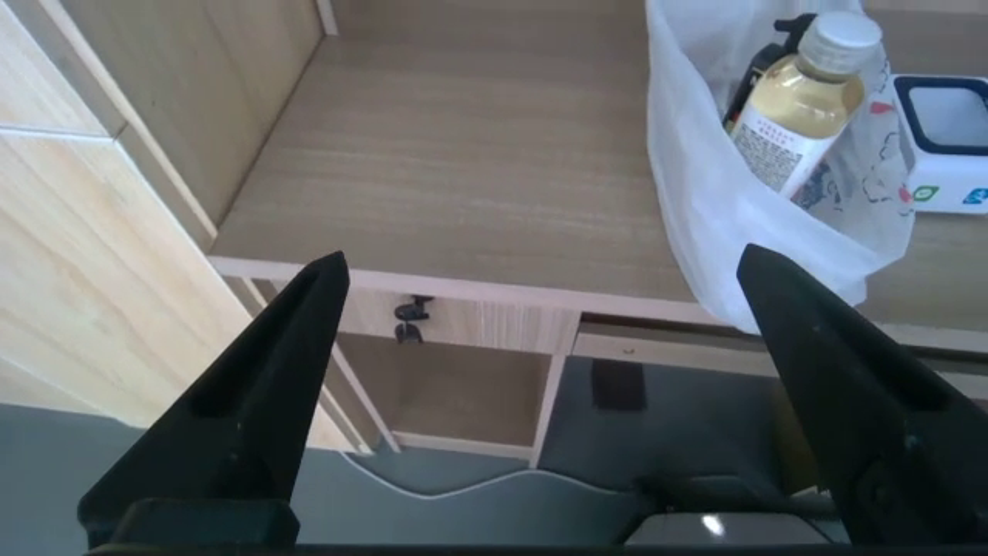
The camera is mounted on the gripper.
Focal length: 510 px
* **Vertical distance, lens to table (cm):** 34
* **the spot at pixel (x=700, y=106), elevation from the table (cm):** 11
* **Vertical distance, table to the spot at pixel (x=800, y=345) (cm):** 25
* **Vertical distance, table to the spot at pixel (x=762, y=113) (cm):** 12
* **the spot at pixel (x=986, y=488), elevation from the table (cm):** 27
